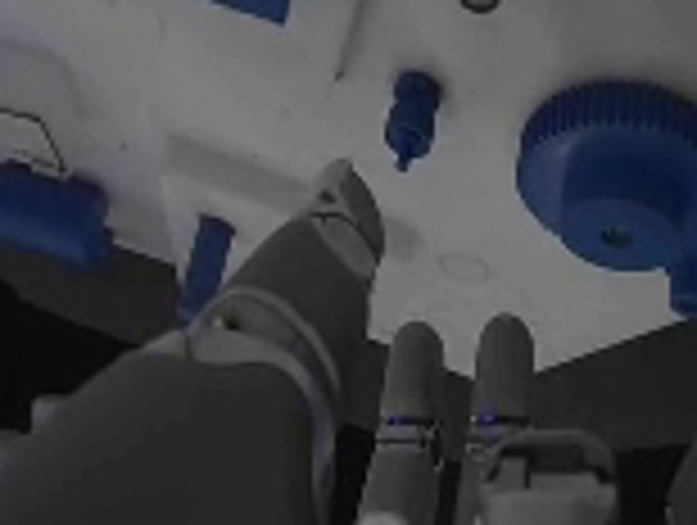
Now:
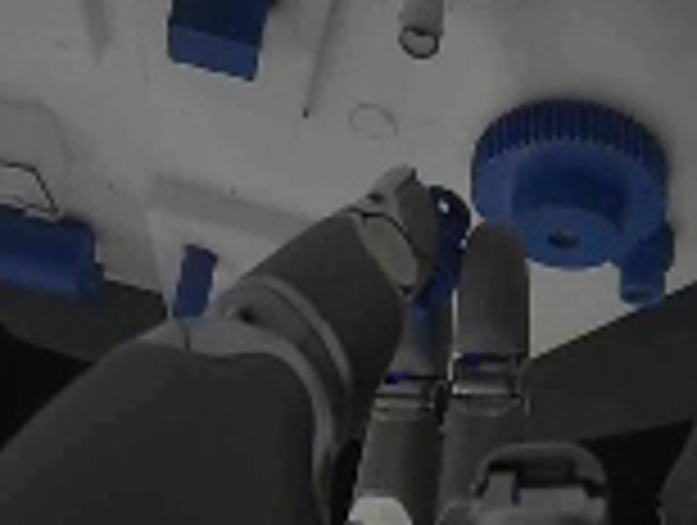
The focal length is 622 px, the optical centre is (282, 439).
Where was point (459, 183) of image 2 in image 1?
[502, 165]
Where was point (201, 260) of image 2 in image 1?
[217, 232]
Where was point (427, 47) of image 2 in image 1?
[486, 0]
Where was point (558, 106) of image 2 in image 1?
[623, 87]
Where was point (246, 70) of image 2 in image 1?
[276, 12]
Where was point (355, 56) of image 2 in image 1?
[400, 9]
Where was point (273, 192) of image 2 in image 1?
[299, 162]
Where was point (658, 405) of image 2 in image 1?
[688, 421]
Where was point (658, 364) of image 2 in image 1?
[694, 379]
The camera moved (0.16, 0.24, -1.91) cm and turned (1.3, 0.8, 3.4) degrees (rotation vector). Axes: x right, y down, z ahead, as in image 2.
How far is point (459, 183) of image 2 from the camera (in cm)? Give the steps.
Same point in image 1: (502, 165)
Lens distortion: too large to triangulate
Depth by eye: about 20.3 cm
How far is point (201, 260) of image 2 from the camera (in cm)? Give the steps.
Same point in image 1: (217, 232)
Lens distortion: too large to triangulate
Depth by eye: about 27.3 cm
